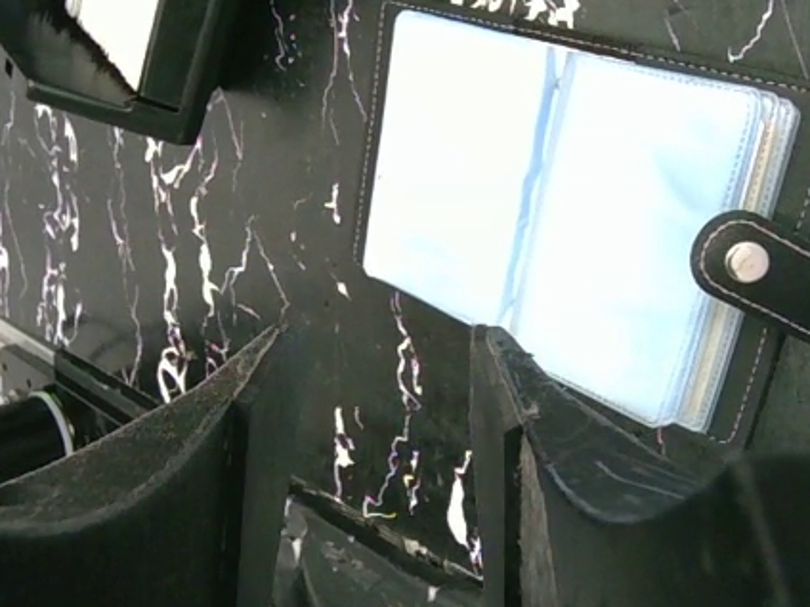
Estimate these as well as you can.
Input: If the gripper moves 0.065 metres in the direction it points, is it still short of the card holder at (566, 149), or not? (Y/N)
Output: Y
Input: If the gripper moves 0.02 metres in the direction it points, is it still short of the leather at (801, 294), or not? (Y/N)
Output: Y
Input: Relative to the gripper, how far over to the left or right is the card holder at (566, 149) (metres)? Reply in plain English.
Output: Roughly 0.050 metres right for the card holder at (566, 149).
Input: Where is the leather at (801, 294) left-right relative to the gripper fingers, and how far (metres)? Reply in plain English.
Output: 0.097 metres right or so.
